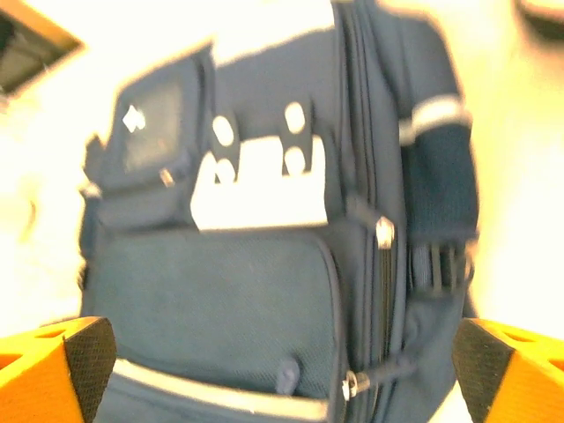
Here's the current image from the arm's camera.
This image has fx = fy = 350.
How far back from the lens is point x=48, y=110?
Options: 25.0 inches | 44.0 inches

25.0 inches

How far back from the lens is point x=545, y=204?
Options: 5.0 inches | 8.6 inches | 26.2 inches | 15.1 inches

8.6 inches

How far back from the lens is point x=404, y=165?
Options: 3.4 inches | 5.6 inches | 9.2 inches

9.2 inches

How far back from the lens is point x=33, y=107?
Options: 26.5 inches | 16.1 inches

26.5 inches

